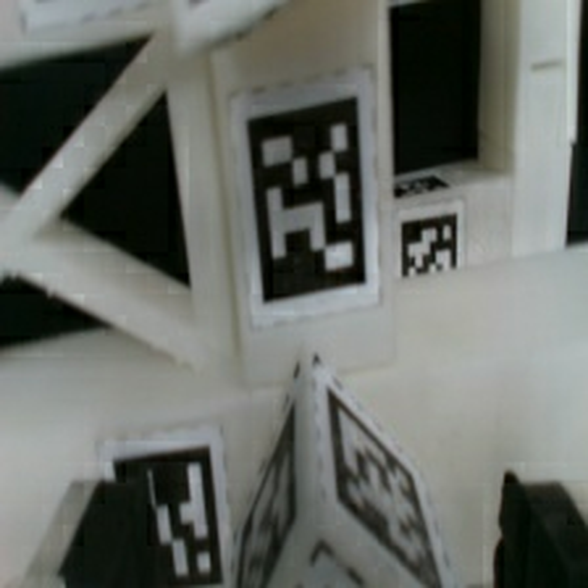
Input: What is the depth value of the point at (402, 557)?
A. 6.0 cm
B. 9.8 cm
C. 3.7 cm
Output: A
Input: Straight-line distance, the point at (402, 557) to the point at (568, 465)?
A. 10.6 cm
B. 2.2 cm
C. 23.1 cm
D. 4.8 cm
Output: D
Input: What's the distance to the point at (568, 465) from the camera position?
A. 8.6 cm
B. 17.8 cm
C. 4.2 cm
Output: A
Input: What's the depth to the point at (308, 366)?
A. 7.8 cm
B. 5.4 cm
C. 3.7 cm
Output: A
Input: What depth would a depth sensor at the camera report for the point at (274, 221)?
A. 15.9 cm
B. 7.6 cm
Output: B
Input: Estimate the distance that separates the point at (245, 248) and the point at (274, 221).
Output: 0.6 cm
